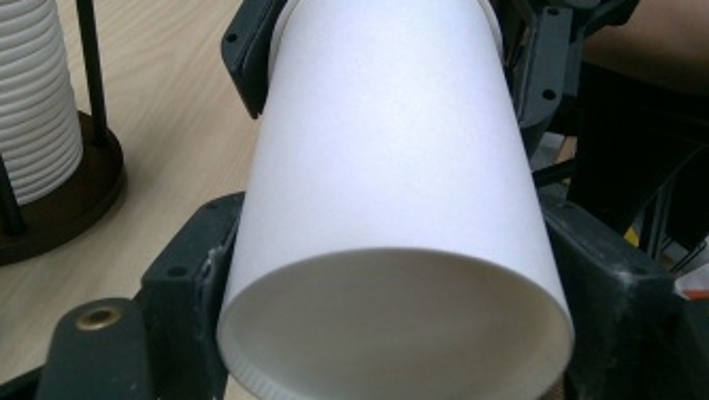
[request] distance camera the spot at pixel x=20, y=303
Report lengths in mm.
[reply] It's roughly 175 mm from the lens.
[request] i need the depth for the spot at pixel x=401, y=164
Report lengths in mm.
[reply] Close to 63 mm.
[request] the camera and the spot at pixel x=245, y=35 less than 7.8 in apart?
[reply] yes
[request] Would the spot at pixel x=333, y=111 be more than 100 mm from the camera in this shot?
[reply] no
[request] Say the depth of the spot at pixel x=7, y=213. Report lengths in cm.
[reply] It's roughly 17.4 cm from the lens.
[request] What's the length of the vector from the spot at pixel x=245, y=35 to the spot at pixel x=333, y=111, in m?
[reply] About 0.070 m, straight-line.
